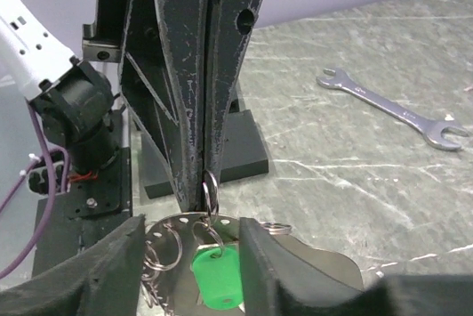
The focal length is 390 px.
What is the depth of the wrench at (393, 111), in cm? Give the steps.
Actual span ≈ 19.4 cm
Edge pixels: (317, 77), (442, 133)
Span in the image = √((442 - 317)² + (133 - 77)²) = 137 px
Depth = focal length · actual span / span in the image = 390 · 19.4 / 137 = 55.2 cm
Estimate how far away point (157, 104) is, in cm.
18.8
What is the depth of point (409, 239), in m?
0.408
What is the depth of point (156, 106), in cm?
18.9
